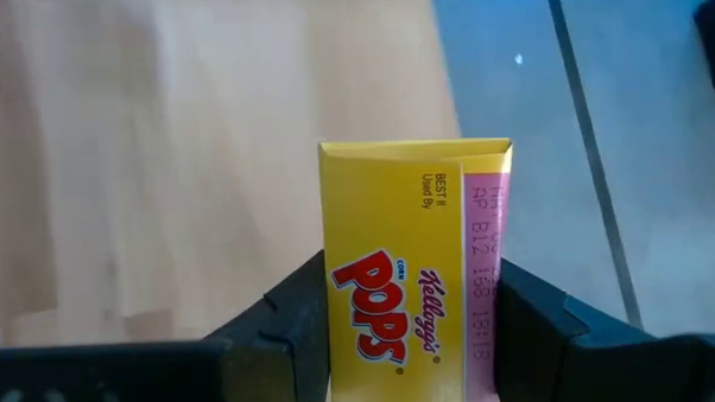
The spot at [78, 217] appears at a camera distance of 13.4 inches.
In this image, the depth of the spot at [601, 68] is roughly 68.2 inches.
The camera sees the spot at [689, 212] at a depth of 69.1 inches.
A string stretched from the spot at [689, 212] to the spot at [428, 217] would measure 90.4 inches.
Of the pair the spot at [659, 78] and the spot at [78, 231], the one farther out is the spot at [659, 78].
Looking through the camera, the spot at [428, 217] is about 3.1 inches away.
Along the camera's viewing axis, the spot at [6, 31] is 13.7 inches out.
